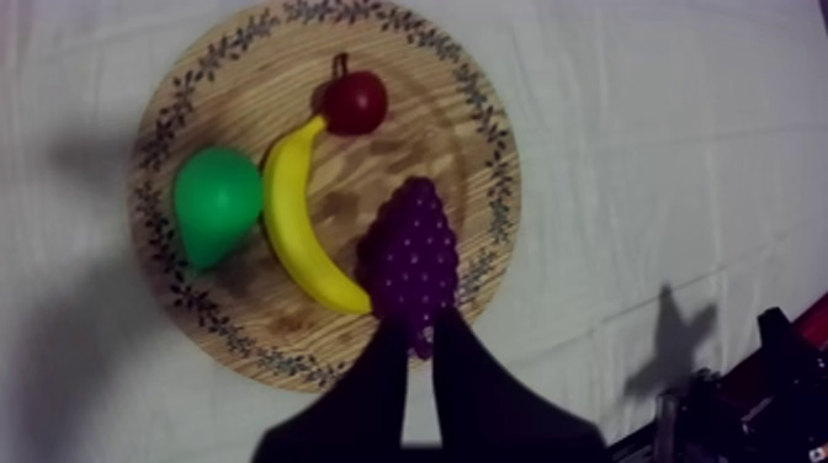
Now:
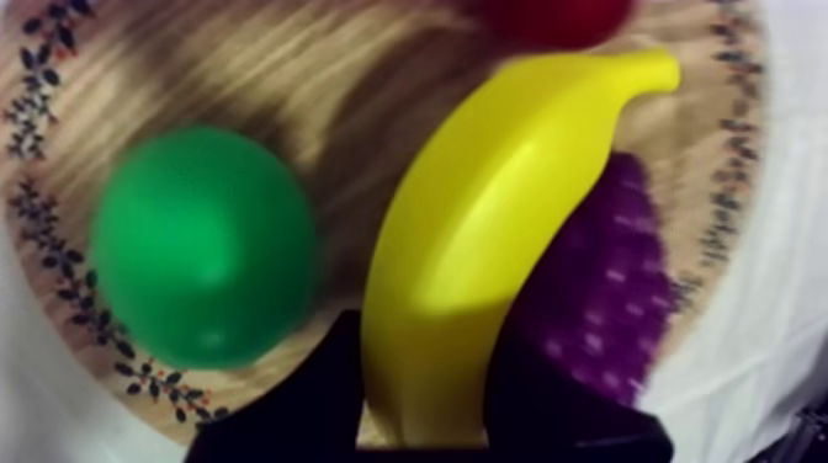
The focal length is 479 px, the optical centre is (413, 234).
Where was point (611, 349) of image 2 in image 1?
[420, 258]
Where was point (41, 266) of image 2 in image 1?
[143, 225]
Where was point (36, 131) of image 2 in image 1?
[157, 157]
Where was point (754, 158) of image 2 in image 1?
[514, 181]
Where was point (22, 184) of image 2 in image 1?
[144, 181]
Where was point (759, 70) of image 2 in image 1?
[507, 133]
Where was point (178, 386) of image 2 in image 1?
[204, 300]
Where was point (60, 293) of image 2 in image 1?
[150, 241]
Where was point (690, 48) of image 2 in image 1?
[460, 128]
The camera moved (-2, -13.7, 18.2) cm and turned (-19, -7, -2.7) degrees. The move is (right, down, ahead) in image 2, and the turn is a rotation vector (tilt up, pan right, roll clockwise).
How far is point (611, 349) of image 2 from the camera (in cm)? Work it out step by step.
Match in image 1: (420, 258)
Lens distortion: too large to triangulate
Estimated depth ~ 15.4 cm
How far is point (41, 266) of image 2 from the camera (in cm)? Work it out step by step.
Match in image 1: (143, 225)
Lens distortion: too large to triangulate
Estimated depth ~ 14.2 cm
